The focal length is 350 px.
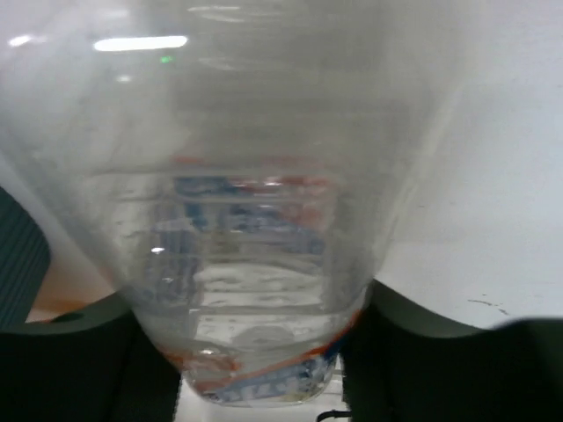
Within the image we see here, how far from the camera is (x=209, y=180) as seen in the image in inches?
5.11

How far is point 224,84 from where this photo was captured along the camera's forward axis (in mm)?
99

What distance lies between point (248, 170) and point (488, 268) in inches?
5.17

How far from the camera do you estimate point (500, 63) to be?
3.56 inches

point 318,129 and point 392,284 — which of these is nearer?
point 318,129

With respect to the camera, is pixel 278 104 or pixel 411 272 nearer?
pixel 278 104

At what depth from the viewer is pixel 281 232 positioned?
14.5 centimetres

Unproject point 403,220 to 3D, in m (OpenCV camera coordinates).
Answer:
(0.051, 0.002, 0.144)

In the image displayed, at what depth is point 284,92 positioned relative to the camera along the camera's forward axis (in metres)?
0.101

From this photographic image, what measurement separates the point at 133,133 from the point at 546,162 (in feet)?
0.462

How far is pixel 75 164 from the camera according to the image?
5.05 inches

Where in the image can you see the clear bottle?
(255,176)

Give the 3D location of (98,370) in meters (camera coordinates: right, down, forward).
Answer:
(-0.035, 0.029, 0.064)

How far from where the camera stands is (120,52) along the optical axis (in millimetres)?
93

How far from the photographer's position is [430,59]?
3.57 inches

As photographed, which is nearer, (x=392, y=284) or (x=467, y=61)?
(x=467, y=61)

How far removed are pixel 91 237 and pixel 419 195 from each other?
0.495ft
